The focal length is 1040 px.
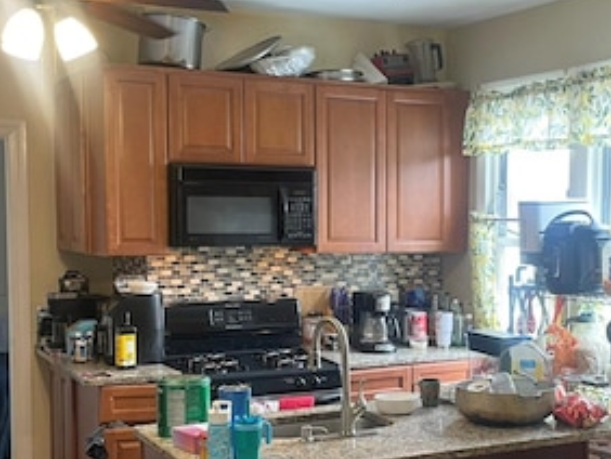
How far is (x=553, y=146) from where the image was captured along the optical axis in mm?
4837

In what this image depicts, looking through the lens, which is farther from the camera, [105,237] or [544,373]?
[105,237]

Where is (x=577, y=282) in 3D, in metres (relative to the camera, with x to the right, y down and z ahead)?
(1.19, 0.23, 4.45)

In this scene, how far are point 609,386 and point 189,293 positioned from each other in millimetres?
2281

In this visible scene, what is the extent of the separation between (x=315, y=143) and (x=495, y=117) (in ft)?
3.05

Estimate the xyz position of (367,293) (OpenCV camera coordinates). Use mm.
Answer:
(337, 348, 5636)

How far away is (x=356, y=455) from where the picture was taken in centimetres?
300

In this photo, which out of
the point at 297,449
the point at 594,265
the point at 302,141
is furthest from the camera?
the point at 302,141

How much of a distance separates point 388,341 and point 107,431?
165 centimetres

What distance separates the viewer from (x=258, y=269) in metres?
5.64

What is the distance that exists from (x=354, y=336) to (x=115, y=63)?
6.05 feet

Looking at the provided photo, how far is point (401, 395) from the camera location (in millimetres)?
3618

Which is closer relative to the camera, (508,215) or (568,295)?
(568,295)

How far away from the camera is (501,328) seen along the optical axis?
5.41 m

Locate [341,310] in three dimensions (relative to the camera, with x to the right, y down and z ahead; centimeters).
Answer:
(20, 45, 568)

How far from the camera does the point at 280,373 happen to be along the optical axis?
4.80m

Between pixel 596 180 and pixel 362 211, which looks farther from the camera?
pixel 362 211

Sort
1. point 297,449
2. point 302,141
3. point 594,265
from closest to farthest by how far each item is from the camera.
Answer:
point 297,449 < point 594,265 < point 302,141

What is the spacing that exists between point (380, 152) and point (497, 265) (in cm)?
86

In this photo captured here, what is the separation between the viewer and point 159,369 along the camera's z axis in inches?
192

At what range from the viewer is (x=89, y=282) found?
5709 mm

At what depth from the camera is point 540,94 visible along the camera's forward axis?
493 centimetres

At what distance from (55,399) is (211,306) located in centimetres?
96
